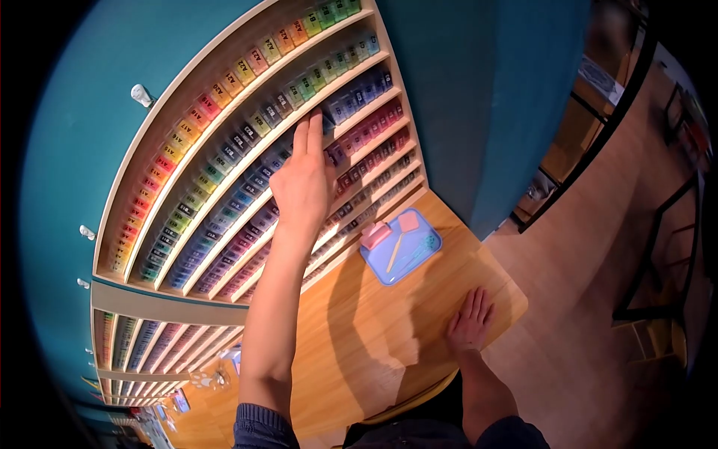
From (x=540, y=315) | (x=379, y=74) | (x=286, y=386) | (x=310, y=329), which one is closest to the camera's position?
(x=286, y=386)

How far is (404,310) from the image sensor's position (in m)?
0.56

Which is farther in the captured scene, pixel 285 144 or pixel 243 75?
pixel 285 144

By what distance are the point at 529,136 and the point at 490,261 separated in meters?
0.33

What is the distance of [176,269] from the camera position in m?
0.32

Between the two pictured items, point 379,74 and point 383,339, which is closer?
point 379,74

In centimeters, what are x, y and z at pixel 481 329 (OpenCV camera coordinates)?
(26.4, 25.4, 46.4)

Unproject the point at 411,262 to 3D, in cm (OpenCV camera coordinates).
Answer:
(10.6, 10.3, 59.1)

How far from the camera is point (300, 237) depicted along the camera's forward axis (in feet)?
0.88

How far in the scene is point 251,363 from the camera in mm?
223

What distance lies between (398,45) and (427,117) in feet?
0.51

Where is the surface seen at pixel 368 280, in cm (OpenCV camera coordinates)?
(-0.6, 15.8, 62.3)

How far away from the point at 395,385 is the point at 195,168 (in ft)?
2.10

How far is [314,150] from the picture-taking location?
0.27m

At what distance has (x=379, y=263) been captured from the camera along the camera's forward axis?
0.62 metres

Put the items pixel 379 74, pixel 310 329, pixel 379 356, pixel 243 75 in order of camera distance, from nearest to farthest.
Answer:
pixel 243 75 < pixel 379 74 < pixel 379 356 < pixel 310 329

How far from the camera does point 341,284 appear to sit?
0.64 metres

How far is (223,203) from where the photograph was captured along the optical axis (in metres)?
0.30

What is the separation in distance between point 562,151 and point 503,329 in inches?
28.03

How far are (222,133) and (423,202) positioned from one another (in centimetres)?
52.5

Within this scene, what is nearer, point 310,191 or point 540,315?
point 310,191

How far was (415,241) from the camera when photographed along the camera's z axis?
1.996ft

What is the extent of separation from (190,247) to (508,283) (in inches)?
27.54
